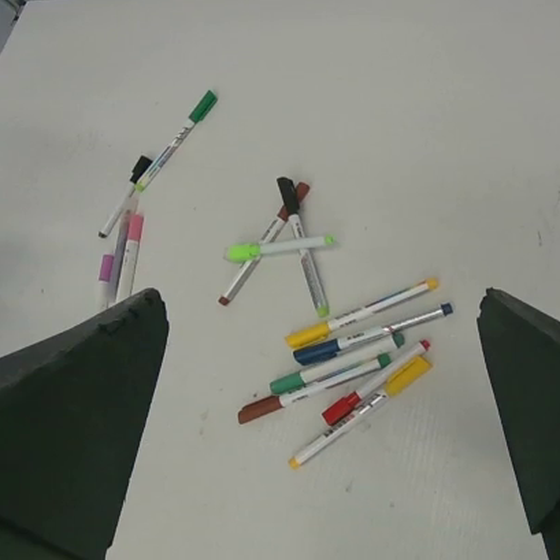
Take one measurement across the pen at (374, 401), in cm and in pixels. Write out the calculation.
True span ≈ 13.8 cm
Edge pixels: (293, 467), (424, 361)
Span in pixels = sqrt((424 - 293)^2 + (467 - 361)^2) = 169 px
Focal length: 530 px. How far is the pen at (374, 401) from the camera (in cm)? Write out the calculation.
Depth = focal length * true span / span in pixels = 530 * 13.8 / 169 = 43.3 cm
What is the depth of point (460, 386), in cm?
41.6
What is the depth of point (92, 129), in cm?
67.6
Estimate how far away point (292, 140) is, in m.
0.558
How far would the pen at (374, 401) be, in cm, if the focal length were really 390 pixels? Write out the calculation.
Depth = focal length * true span / span in pixels = 390 * 13.8 / 169 = 31.8 cm
